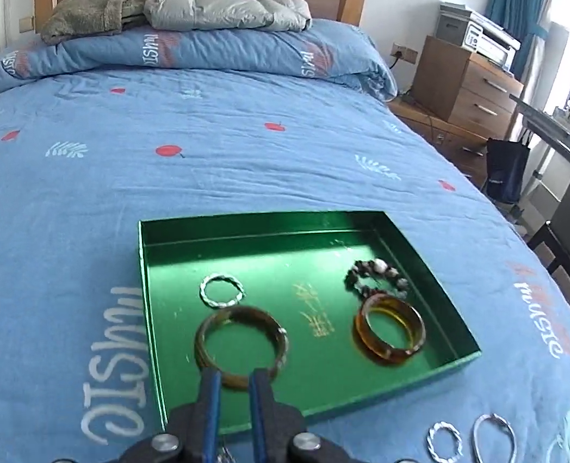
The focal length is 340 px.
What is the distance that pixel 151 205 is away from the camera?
0.388 meters

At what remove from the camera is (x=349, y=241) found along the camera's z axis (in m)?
0.409

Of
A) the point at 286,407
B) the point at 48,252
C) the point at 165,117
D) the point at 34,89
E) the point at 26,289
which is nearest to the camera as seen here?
the point at 286,407

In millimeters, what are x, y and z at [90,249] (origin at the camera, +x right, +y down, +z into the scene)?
(-204, 14, 311)

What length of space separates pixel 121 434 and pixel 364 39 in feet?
5.166

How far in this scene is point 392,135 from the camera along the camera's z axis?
870mm

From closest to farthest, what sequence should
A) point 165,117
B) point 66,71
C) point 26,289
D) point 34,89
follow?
point 26,289 < point 165,117 < point 34,89 < point 66,71

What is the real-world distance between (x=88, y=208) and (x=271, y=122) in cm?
45.2

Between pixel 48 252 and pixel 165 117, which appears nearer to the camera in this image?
pixel 48 252

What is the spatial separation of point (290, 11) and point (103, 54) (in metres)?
0.677

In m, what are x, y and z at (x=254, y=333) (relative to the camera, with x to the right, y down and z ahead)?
(-0.025, 0.087, 0.275)

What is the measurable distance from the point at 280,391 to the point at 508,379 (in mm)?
281

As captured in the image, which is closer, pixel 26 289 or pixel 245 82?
pixel 26 289

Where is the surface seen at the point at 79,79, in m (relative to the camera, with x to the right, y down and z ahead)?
(-0.621, -0.525, 0.847)

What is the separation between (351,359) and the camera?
0.906ft

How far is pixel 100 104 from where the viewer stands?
0.667 meters

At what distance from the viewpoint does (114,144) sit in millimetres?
502

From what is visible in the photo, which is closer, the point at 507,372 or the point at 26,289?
the point at 26,289

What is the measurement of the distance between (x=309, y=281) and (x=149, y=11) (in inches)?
42.21

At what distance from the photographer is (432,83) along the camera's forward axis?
163.5cm

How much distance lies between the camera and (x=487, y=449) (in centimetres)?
22.9

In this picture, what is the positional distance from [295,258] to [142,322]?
174 mm

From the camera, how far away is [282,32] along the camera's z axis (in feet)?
3.569
